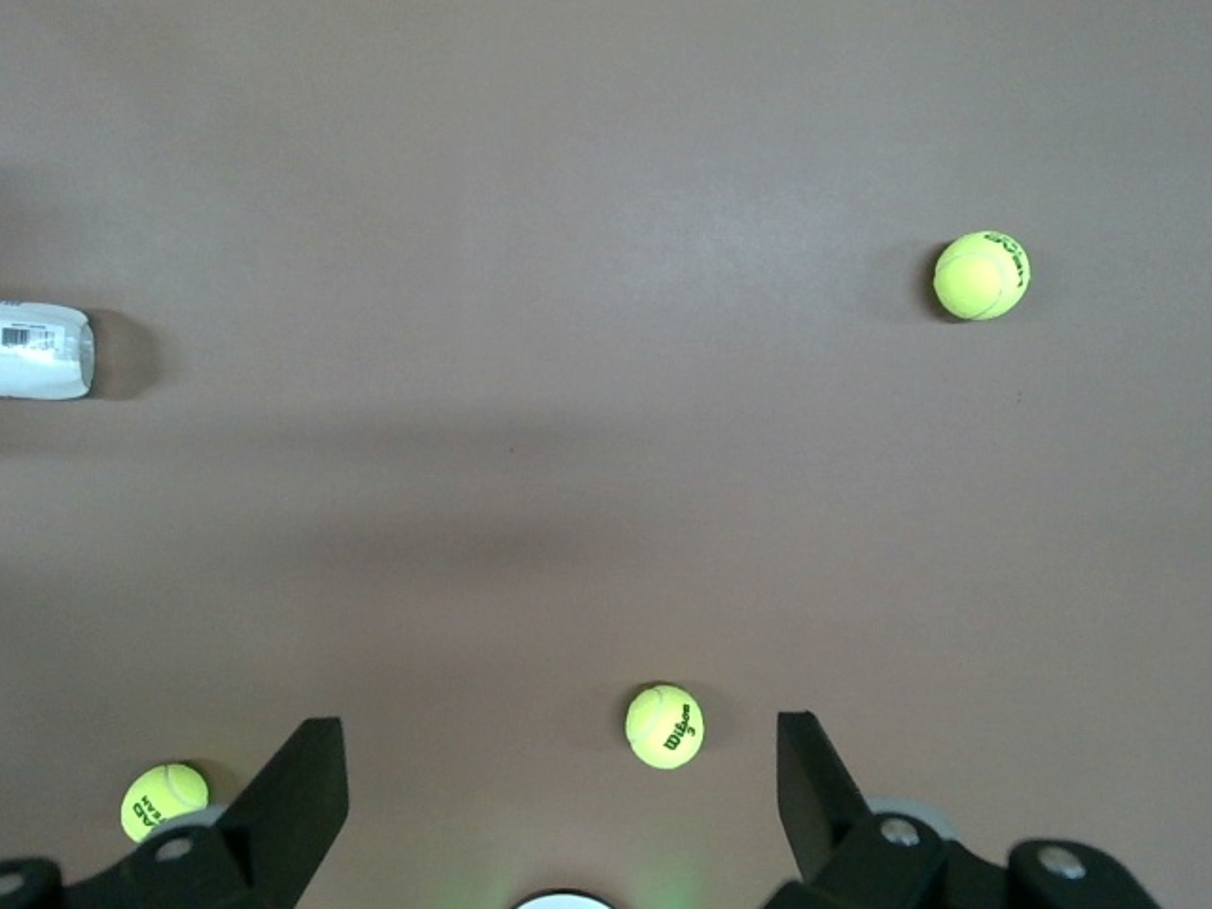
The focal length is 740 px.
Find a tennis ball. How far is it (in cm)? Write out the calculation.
Position in the image: (981, 273)
Edges: (981, 231), (981, 319)
Size in pixels = 319 − 231 = 88 px
True size ≈ 6.5 cm
Depth = focal length × true size ÷ size in pixels = 740 × 6.5 ÷ 88 = 54.7 cm
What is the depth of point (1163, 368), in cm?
60.8
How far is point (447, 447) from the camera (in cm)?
63.5
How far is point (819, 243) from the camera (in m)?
0.594
